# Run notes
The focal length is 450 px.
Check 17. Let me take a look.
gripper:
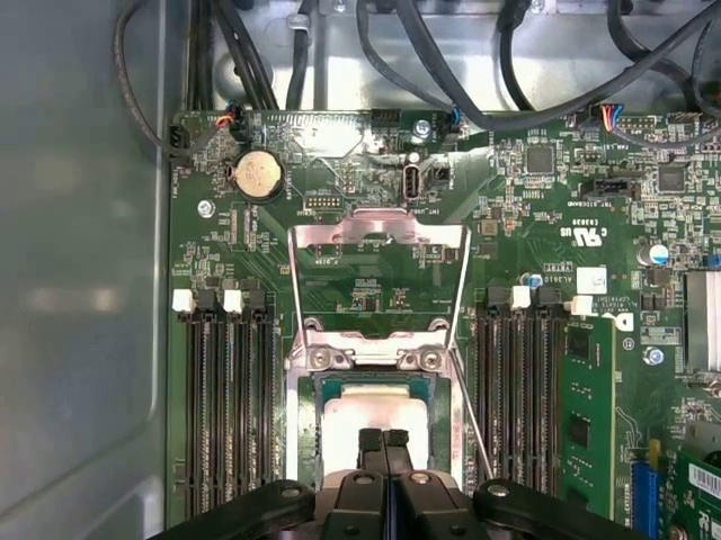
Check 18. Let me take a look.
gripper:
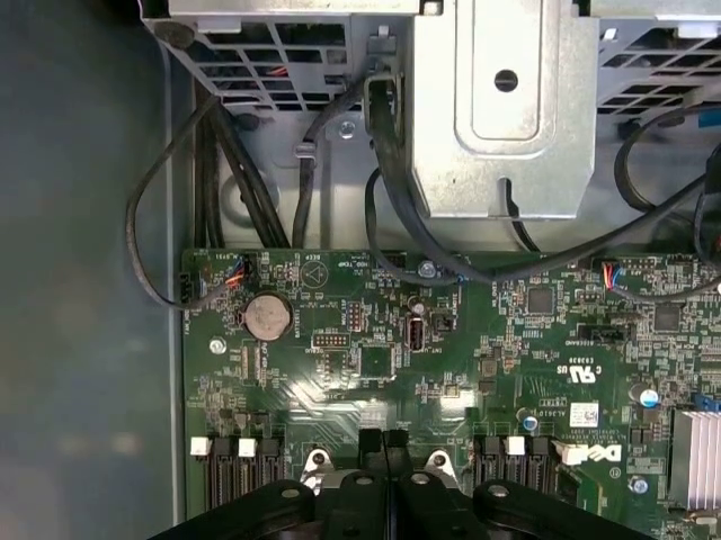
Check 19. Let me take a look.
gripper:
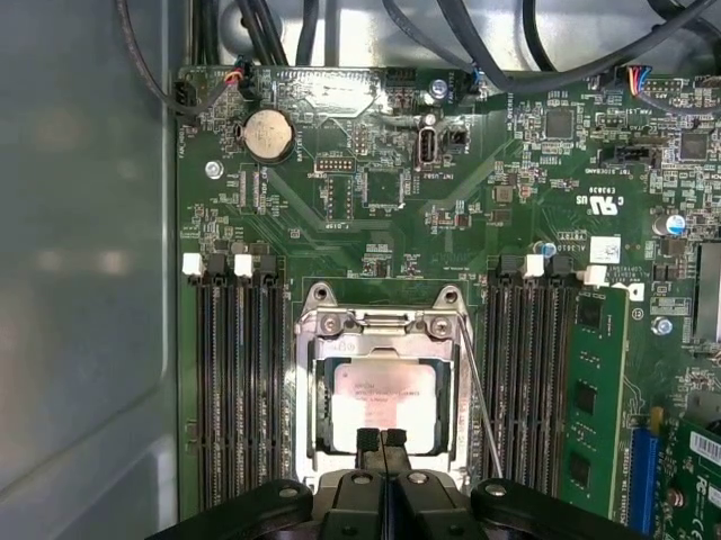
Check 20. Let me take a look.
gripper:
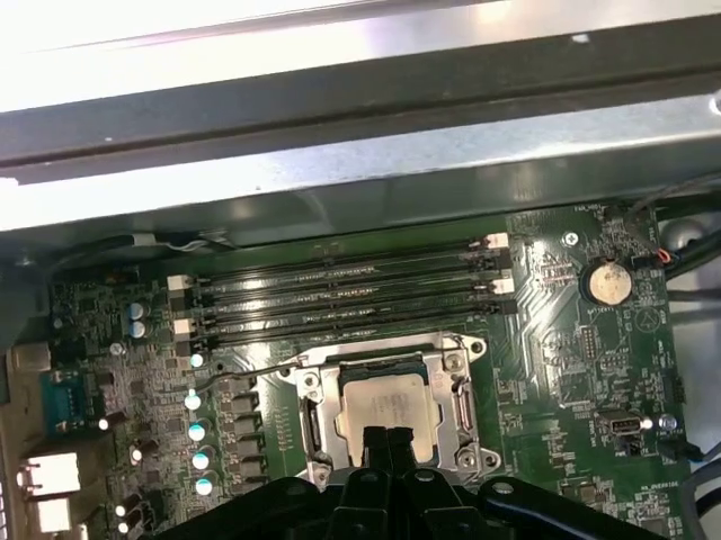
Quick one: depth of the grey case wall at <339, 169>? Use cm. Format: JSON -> {"answer_cm": 7.0}
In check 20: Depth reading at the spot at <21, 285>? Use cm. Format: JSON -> {"answer_cm": 17.1}
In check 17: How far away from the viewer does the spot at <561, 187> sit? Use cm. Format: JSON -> {"answer_cm": 19.5}
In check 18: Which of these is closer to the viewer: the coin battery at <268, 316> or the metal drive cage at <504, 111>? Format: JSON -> {"answer": "metal drive cage"}
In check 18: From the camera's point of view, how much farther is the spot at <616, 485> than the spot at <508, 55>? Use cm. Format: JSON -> {"answer_cm": 9.1}
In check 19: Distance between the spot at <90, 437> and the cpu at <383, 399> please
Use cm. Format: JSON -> {"answer_cm": 10.6}
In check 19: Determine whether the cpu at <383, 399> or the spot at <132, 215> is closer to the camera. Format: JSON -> {"answer": "spot at <132, 215>"}
